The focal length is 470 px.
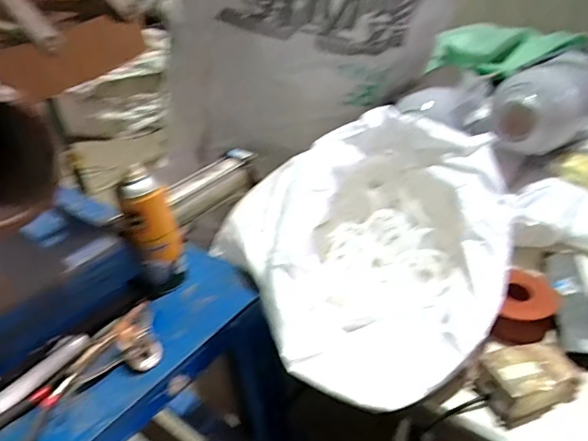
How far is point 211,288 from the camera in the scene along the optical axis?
646 millimetres

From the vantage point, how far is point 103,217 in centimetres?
84.0

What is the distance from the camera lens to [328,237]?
0.689 meters

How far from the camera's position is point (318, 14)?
2.660ft

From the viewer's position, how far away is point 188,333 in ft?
1.933

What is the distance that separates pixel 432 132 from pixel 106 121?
2.378 metres

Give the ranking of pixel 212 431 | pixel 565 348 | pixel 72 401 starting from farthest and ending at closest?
1. pixel 212 431
2. pixel 565 348
3. pixel 72 401

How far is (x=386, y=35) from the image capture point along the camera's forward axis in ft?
2.815

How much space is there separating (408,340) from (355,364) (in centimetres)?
7.3

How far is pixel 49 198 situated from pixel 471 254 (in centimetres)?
50.3

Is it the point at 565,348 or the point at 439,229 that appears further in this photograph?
the point at 439,229

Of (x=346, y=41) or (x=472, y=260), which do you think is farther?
(x=346, y=41)

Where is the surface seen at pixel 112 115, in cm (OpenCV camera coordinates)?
(-102.4, -59.2, 264.9)

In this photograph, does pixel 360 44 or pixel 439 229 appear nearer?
pixel 439 229

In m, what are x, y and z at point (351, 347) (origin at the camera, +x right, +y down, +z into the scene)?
(0.071, 0.157, 0.583)

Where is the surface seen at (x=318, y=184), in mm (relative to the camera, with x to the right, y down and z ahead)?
(35, -51, 665)

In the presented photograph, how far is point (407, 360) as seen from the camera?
56.0 cm

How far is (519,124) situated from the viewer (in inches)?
31.63

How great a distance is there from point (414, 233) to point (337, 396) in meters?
0.291

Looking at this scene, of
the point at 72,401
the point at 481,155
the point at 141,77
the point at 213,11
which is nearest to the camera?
the point at 72,401

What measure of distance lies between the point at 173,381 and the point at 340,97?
0.636 metres

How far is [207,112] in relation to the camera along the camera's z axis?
1013mm

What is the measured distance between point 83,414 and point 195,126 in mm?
687
